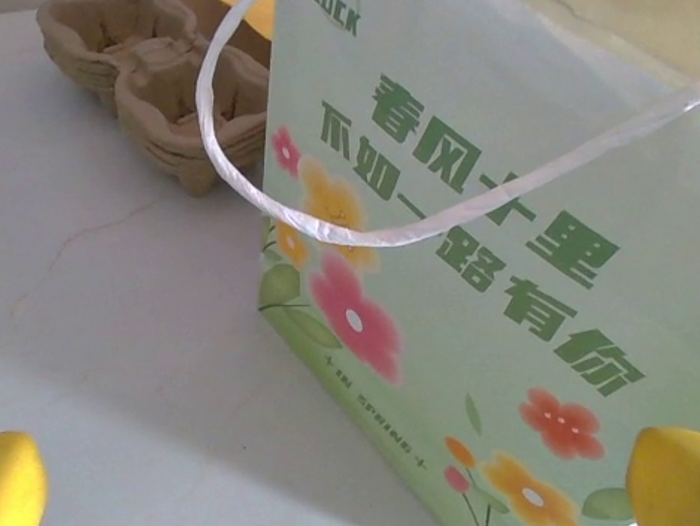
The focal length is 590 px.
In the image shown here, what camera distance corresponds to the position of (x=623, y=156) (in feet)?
0.436

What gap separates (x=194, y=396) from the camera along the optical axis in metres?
0.335

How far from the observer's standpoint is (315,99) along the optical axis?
0.707 ft

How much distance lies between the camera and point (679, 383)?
0.509ft

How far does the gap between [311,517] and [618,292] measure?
0.711 feet

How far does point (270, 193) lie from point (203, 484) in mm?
156

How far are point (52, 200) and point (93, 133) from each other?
0.247ft

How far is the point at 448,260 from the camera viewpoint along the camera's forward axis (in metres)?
0.197

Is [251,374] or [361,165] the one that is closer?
[361,165]

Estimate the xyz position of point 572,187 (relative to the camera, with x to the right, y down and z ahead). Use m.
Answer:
(0.055, -0.019, 0.147)

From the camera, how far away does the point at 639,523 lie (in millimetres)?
96

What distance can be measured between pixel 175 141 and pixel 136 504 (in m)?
0.210

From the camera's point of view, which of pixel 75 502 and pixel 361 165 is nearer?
pixel 361 165

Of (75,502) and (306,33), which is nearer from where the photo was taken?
(306,33)

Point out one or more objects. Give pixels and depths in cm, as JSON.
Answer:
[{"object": "paper bag", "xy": [473, 259], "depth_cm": 18.6}]

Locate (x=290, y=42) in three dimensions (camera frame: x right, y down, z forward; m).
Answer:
(-0.022, -0.081, 0.212)

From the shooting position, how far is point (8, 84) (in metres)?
0.467

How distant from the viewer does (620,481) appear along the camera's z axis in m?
0.191
